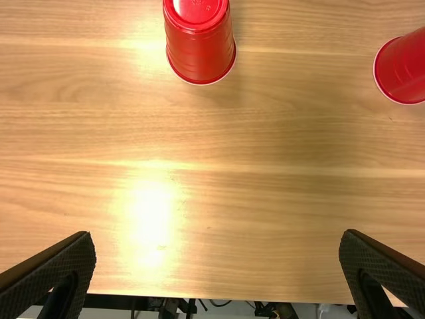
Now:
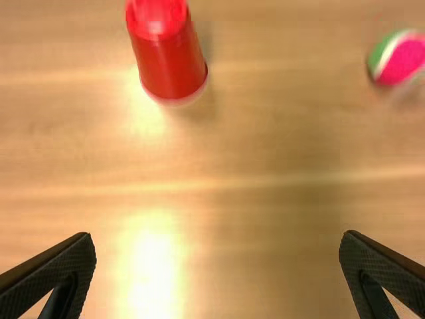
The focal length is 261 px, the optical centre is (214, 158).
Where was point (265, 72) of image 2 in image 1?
[292, 60]
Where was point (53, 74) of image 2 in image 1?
[80, 40]
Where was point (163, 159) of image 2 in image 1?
[185, 138]
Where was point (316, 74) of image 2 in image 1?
[343, 67]
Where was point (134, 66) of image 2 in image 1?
[162, 39]
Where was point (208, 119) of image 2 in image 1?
[231, 103]
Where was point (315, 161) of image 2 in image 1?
[328, 155]
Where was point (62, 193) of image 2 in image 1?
[88, 161]
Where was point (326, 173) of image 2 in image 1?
[337, 167]
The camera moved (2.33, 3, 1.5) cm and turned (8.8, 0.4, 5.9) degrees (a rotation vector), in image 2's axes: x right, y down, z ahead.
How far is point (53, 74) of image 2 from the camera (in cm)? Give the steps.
Same point in image 1: (80, 40)
Lens distortion: small
Without the rotation = (80, 40) rotated by (-8.8, -0.4, -5.9) degrees = (76, 99)
Disparity in y = 99 - 74 = 25 px
Pixels from centre = 99 - 158 = -59 px
Depth = (focal length * move down - pixels from centre * move ahead) / disparity = (261 * 3 - (-59) * 1.5) / 25 = (783 - (-88.5)) / 25 = 871.5 / 25 = 34.9 cm
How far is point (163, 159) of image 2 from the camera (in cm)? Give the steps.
Same point in image 1: (185, 138)
Lens distortion: small
Without the rotation = (185, 138) rotated by (-8.8, -0.4, -5.9) degrees = (183, 181)
Disparity in y = 181 - 159 = 22 px
Pixels from centre = 181 - 158 = 23 px
Depth = (focal length * move down - pixels from centre * move ahead) / disparity = (261 * 3 - 23 * 1.5) / 22 = (783 - 34.5) / 22 = 748.5 / 22 = 34.0 cm
